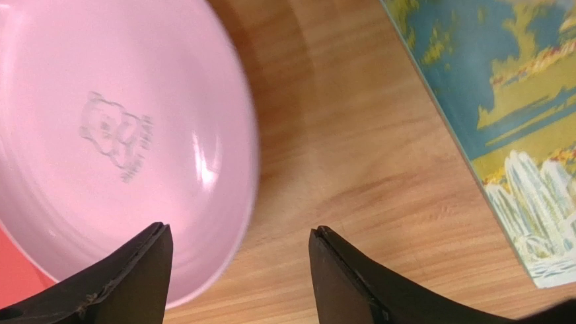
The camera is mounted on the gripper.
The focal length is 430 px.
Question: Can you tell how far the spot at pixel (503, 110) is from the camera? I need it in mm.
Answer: 174

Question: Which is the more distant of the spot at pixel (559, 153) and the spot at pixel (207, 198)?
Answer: spot at pixel (207, 198)

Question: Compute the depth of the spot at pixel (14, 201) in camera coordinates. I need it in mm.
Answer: 250

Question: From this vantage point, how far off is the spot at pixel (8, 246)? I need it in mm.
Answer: 281

